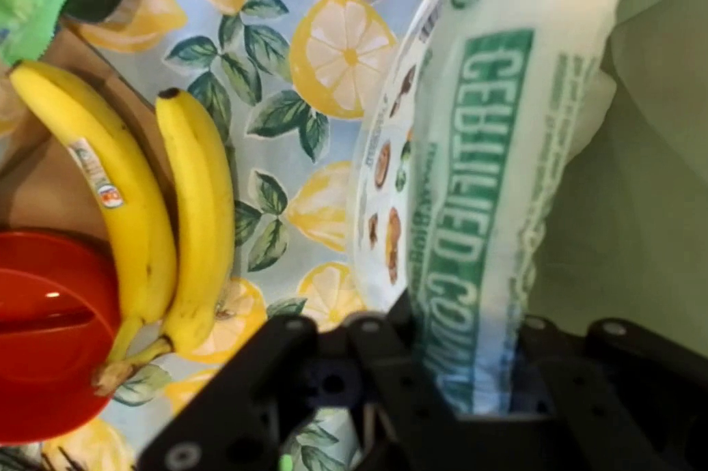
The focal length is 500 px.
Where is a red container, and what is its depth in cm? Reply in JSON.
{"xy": [12, 304], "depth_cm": 32.9}
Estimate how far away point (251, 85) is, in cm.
32.8
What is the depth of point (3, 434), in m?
0.303
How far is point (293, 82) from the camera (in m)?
0.336
